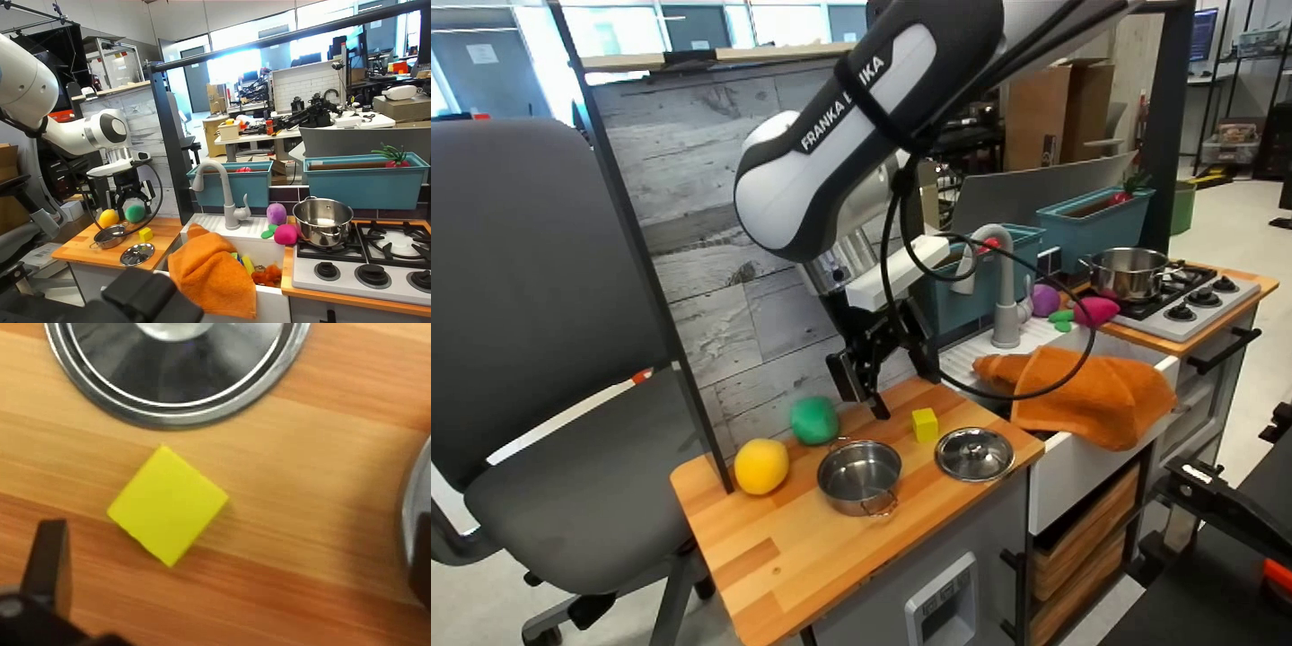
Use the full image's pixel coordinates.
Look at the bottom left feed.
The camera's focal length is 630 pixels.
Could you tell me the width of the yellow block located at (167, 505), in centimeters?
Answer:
3.3 cm
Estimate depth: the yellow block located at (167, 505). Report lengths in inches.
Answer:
9.3 in
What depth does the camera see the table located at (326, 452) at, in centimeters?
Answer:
25.4 cm
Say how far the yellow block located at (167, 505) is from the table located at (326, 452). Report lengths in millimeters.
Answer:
70 mm
